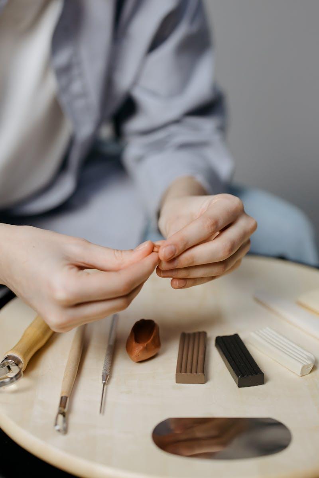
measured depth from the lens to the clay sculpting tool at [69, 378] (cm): 67.0
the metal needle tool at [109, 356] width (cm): 0.7
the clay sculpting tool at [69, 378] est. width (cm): 1.1
